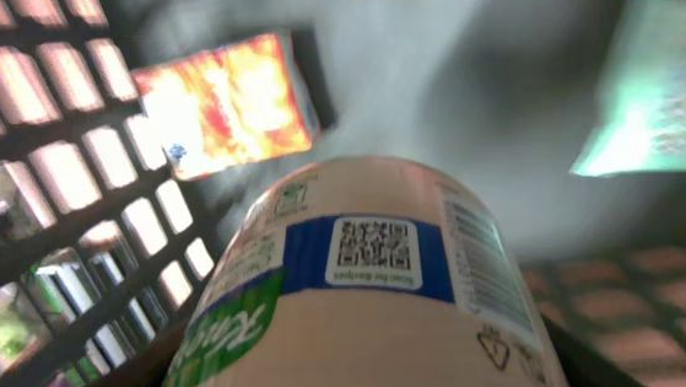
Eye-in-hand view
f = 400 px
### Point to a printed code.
374,251

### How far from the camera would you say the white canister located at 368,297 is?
0.060 m.

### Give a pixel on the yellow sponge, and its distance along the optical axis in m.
I can't tell, because I don't see any yellow sponge.

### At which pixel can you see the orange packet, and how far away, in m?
228,95, 0.178 m

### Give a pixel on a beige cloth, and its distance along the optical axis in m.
The camera can't see the beige cloth from here.

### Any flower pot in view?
No.

